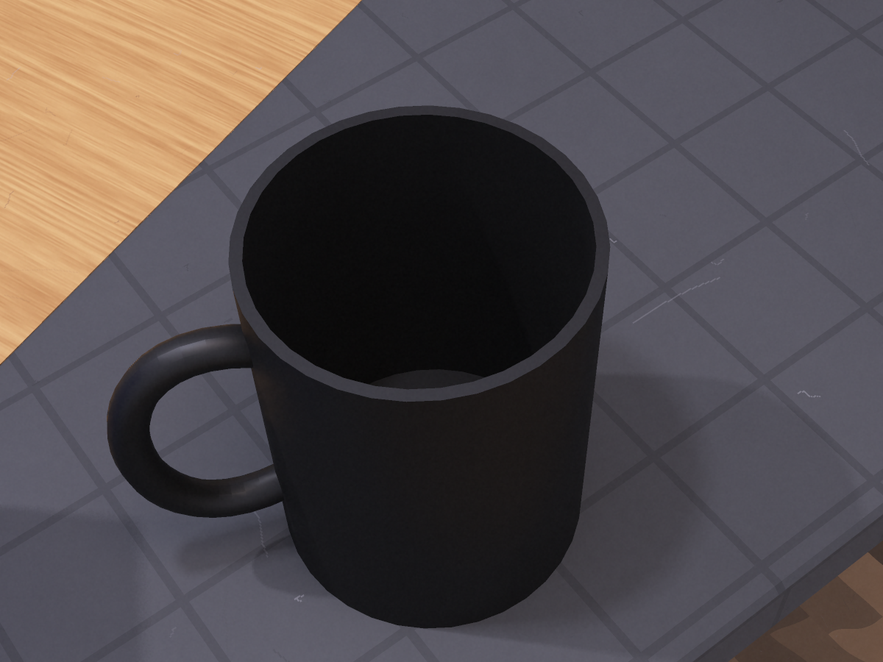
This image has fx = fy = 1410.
Going straight from point x=478, y=401 to the mug near x=404, y=303 covers 10.5 centimetres.
The camera sees the mug near x=404, y=303 at a depth of 38.8 centimetres.
The distance from the camera to point x=478, y=401 is 28.7 centimetres.
The camera is separated from point x=298, y=543 by 37.7 centimetres.
